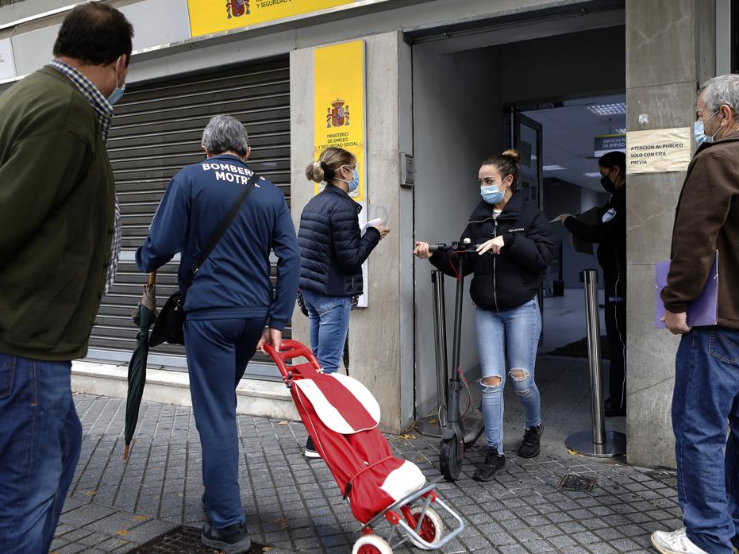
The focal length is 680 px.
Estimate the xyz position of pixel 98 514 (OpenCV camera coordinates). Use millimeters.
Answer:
(-1518, 1332, 3915)

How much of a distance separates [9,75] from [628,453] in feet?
24.2

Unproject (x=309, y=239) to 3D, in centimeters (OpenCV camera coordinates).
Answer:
(-40, -26, 468)

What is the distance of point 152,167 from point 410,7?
128 inches

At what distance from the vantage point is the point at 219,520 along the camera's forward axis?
3.33 meters

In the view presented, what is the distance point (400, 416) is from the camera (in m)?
5.37

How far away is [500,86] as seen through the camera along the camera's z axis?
24.8ft

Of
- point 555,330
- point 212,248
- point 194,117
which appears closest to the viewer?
point 212,248

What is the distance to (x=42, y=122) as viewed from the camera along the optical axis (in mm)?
2166

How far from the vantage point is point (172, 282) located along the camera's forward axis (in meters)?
6.98

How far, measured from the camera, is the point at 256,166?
6338 millimetres

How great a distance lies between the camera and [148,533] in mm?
3622

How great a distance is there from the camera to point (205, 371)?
3.34 m

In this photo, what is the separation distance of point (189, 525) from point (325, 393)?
1.20m

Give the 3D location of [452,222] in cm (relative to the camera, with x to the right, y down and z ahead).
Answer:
(80, -52, 652)

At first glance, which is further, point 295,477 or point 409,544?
point 295,477

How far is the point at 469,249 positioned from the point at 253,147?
9.46ft

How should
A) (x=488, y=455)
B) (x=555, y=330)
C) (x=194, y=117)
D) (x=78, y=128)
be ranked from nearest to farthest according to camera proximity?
(x=78, y=128)
(x=488, y=455)
(x=194, y=117)
(x=555, y=330)

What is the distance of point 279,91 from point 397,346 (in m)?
2.54

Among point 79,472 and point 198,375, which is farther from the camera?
point 79,472

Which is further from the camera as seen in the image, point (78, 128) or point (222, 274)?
point (222, 274)

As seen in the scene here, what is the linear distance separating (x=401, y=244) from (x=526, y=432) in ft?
5.67

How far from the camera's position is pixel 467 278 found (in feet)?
22.4
